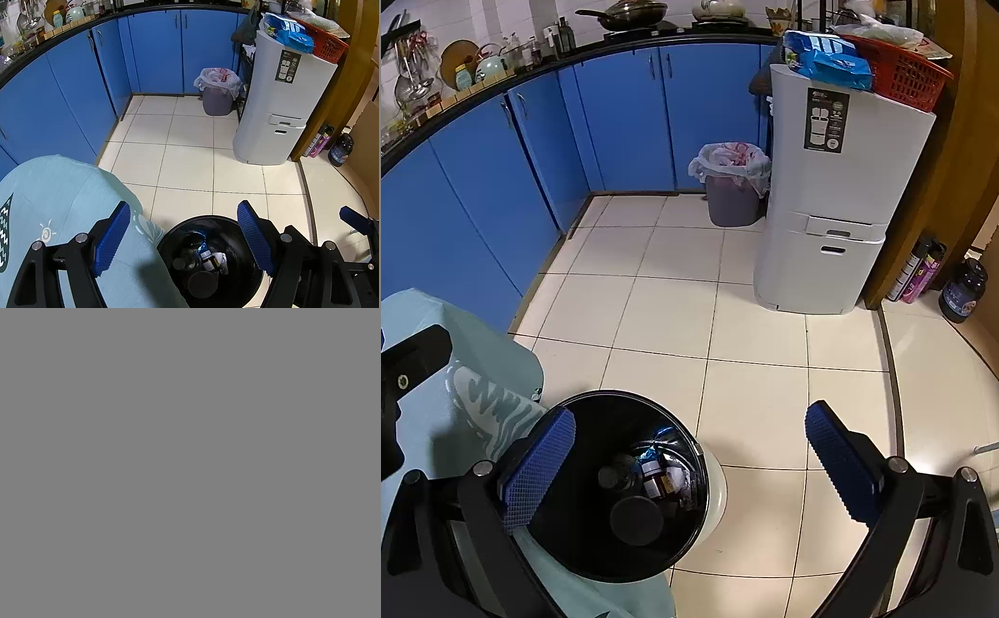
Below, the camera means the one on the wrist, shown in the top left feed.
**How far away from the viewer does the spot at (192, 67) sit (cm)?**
Approximately 117.3 centimeters.

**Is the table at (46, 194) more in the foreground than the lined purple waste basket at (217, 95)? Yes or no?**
Yes

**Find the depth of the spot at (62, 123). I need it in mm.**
612 millimeters.

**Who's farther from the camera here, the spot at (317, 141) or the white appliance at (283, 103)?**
That would be the spot at (317, 141).

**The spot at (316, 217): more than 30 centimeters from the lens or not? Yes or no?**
Yes

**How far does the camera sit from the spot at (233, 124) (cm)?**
It's 119.9 centimeters away.

